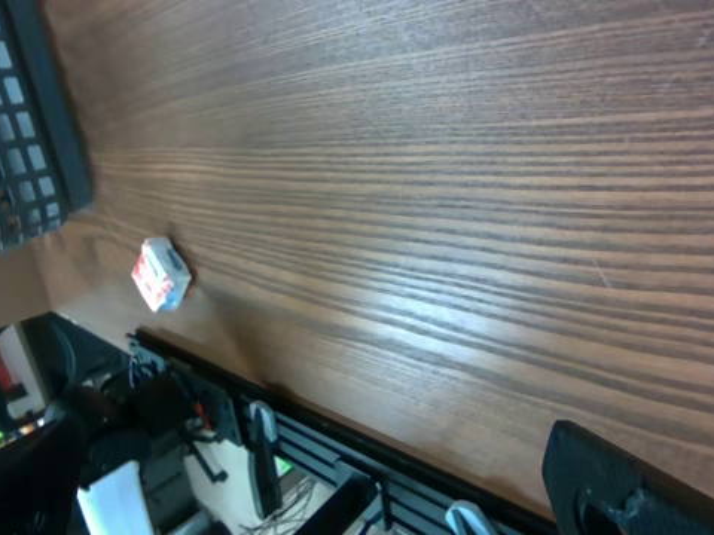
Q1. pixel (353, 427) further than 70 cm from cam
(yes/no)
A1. No

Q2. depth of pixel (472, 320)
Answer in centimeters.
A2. Somewhere near 28.4 cm.

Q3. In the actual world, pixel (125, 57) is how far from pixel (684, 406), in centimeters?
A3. Around 47.7 cm.

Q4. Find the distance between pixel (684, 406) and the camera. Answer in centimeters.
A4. 22.8 cm.

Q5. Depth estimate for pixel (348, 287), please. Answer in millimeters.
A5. 338 mm or so.

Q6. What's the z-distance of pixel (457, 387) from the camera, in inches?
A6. The camera is 12.1 in from pixel (457, 387).

